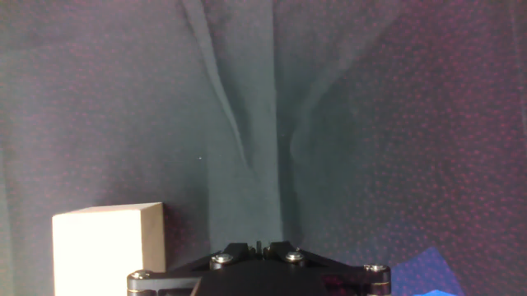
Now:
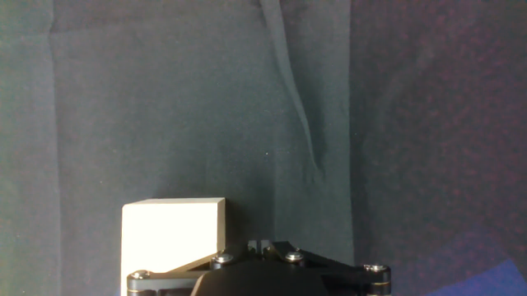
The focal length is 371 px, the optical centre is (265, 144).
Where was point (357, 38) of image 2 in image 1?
[281, 44]
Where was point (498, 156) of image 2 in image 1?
[418, 149]
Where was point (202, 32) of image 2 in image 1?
[133, 46]
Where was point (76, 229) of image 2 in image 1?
[24, 239]
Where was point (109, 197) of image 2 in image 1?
[53, 207]
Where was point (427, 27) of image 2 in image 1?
[347, 30]
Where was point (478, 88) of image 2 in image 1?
[397, 85]
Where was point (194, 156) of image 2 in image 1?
[131, 164]
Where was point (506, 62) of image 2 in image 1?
[424, 58]
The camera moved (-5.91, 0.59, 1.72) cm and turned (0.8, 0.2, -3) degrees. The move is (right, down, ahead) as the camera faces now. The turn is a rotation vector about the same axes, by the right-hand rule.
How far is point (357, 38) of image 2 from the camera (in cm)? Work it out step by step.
Same point in image 1: (281, 44)
Lens distortion: small
With the camera's turn undone = (281, 44) rotated by (-0.8, -0.2, 3) degrees = (285, 50)
Disparity in x = 285 - 357 = -72 px
Pixels from centre = 285 - 265 = 20 px
Depth = (focal length * move right - pixels from centre * move ahead) / disparity = (371 * (-5.91) - 20 * 1.72) / (-72) = (-2192.61 - 34.4) / (-72) = -2227.01 / (-72) = 30.9 cm
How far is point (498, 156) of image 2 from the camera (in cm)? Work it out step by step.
Same point in image 1: (418, 149)
Lens distortion: small
With the camera's turn undone = (418, 149) rotated by (-0.8, -0.2, 3) degrees = (416, 162)
Disparity in x = 416 - 498 = -82 px
Pixels from centre = 416 - 265 = 151 px
Depth = (focal length * move right - pixels from centre * move ahead) / disparity = (371 * (-5.91) - 151 * 1.72) / (-82) = (-2192.61 - 259.72) / (-82) = -2452.33 / (-82) = 29.9 cm
